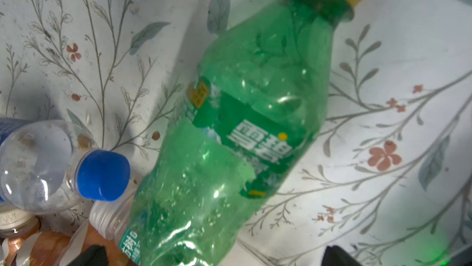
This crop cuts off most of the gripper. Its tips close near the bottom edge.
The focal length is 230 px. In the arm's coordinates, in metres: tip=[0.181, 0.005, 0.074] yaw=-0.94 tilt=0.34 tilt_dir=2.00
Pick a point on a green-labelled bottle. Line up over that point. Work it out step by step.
Green-labelled bottle: at (246, 125)
Going straight down, the gripper lands at: (222, 234)
Error right in the picture: about 0.007 m
Error up in the picture: about 0.050 m
Picture right, in the arm's axes = (cos(yaw), sin(yaw)) = (cos(-0.94), sin(-0.94)) = (0.590, -0.808)
Picture up, in the arm's axes = (-sin(yaw), cos(yaw)) = (0.808, 0.590)
Move = error right * picture right + error up * picture up = 0.007 * (0.590, -0.808) + 0.050 * (0.808, 0.590) = (0.045, 0.024) m
Goal = tip + move = (0.181, 0.005) + (0.045, 0.024) = (0.226, 0.029) m
Distance to move = sqrt(0.045^2 + 0.024^2) = 0.051 m
Lined up already (within 0.02 m)? 0.051 >= 0.02, so no
